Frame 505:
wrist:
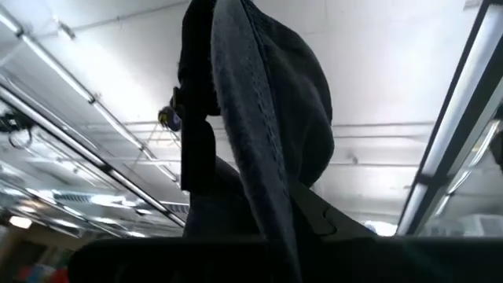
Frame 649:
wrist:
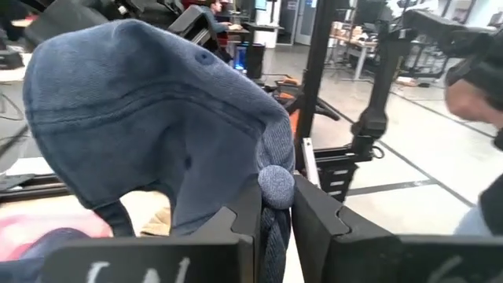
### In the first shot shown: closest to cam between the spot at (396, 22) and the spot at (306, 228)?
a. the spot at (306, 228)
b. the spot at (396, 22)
a. the spot at (306, 228)

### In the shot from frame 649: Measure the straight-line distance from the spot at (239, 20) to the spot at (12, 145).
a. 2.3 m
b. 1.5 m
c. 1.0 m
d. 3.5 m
d. 3.5 m

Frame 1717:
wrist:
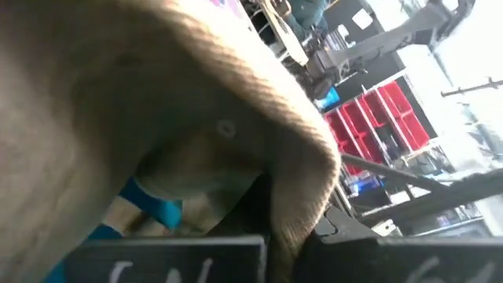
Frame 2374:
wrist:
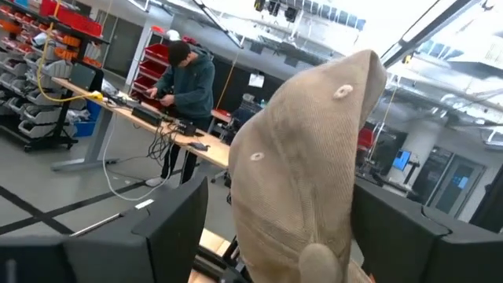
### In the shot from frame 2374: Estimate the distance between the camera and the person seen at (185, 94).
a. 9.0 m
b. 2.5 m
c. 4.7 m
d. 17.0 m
b. 2.5 m

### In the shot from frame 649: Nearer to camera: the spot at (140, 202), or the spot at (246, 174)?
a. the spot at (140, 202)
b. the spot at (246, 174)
b. the spot at (246, 174)

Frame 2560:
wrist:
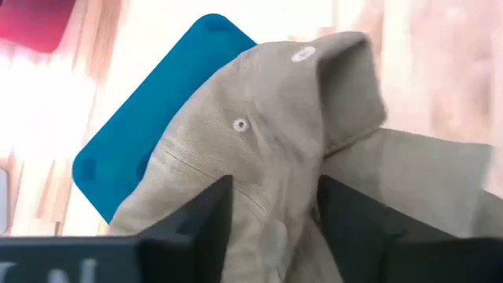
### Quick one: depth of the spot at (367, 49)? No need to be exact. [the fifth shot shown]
0.1 m

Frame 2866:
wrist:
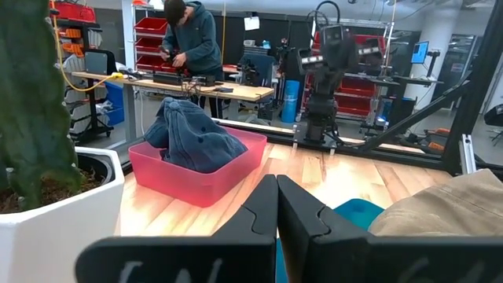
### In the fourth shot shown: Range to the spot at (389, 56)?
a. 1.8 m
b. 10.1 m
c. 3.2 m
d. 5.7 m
c. 3.2 m

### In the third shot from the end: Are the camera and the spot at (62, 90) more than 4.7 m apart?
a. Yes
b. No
b. No

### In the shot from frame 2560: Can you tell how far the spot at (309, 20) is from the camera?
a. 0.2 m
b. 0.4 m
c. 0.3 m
c. 0.3 m

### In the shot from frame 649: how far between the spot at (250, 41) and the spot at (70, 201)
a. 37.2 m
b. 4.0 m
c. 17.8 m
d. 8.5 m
b. 4.0 m

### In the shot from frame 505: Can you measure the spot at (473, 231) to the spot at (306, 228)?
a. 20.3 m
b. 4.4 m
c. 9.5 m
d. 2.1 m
b. 4.4 m

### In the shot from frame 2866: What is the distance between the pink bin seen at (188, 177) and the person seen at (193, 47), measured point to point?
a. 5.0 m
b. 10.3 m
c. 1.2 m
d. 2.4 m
d. 2.4 m

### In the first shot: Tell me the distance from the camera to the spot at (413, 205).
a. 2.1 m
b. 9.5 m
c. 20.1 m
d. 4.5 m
a. 2.1 m

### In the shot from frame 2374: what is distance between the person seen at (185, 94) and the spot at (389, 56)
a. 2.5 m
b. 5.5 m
a. 2.5 m

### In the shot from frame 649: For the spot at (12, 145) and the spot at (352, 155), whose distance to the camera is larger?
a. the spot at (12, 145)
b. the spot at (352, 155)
a. the spot at (12, 145)

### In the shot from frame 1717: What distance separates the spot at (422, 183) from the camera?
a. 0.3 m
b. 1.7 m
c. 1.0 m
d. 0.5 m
d. 0.5 m

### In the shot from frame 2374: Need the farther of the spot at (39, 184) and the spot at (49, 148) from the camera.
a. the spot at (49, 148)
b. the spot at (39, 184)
a. the spot at (49, 148)

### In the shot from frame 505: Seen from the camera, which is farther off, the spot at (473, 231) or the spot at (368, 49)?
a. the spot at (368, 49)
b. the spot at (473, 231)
b. the spot at (473, 231)

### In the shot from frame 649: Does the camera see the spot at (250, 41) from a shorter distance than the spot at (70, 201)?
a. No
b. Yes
a. No

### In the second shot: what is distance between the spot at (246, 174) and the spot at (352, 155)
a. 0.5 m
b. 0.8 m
b. 0.8 m

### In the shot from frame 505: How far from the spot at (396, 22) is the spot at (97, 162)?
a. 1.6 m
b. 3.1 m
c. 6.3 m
b. 3.1 m

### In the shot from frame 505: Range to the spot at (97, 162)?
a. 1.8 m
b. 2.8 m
b. 2.8 m

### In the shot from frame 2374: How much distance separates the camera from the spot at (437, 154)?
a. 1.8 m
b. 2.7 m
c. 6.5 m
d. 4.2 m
d. 4.2 m

